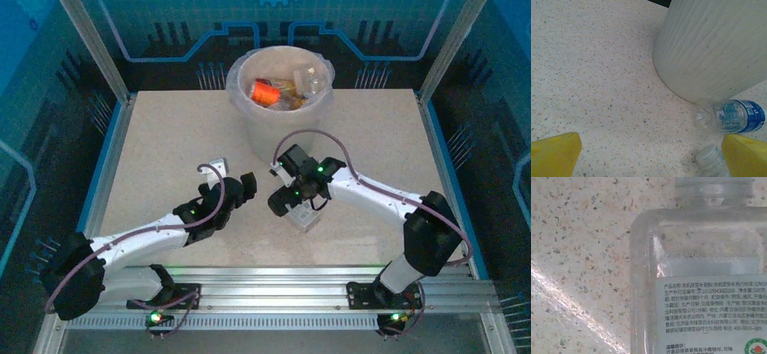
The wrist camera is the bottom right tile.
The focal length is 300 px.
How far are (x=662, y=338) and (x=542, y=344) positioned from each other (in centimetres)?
9.7

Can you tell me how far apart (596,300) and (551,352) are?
46mm

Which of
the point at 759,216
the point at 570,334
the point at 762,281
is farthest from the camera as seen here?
the point at 570,334

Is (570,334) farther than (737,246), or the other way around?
(570,334)

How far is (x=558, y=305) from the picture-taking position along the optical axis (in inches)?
8.00

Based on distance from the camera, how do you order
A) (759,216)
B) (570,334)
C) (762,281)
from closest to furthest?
(762,281) < (759,216) < (570,334)

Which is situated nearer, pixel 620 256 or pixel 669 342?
pixel 669 342

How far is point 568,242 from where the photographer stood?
196 millimetres

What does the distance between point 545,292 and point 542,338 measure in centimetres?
3.1

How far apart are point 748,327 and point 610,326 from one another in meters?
0.092

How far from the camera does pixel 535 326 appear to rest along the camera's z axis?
0.207 meters

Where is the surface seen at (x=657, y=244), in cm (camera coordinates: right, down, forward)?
(0.5, -1.3, 18.1)

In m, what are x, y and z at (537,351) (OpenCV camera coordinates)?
(-0.073, 0.056, 0.209)

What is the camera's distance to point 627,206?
0.189 meters

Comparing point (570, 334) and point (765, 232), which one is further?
point (570, 334)

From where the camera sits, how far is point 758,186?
179 millimetres

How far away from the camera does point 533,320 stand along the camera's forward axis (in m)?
0.206

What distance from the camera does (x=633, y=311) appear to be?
19.9 centimetres

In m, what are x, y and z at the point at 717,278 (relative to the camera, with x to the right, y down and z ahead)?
(0.034, 0.006, 0.147)

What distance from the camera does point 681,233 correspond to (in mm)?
185

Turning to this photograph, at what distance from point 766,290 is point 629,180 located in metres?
0.105

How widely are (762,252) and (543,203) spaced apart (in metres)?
0.141

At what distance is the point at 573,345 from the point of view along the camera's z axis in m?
0.206
